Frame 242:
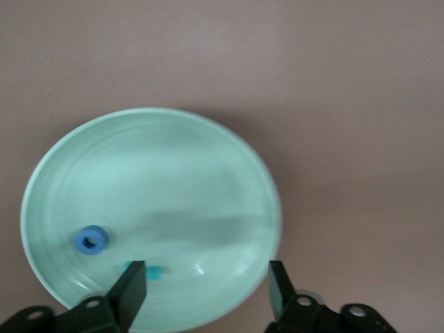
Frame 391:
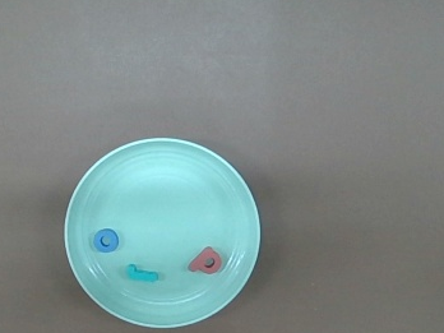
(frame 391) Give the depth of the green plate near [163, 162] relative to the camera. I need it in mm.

Approximately 503 mm

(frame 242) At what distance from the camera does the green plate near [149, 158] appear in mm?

Approximately 217 mm

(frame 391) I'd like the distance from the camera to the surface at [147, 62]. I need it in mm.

Approximately 498 mm

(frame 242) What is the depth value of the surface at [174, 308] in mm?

Approximately 250 mm

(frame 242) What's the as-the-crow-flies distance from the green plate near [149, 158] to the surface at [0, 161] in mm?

Approximately 114 mm

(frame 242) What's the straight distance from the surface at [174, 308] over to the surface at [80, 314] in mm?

Approximately 164 mm

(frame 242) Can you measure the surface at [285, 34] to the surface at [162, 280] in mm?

Approximately 239 mm

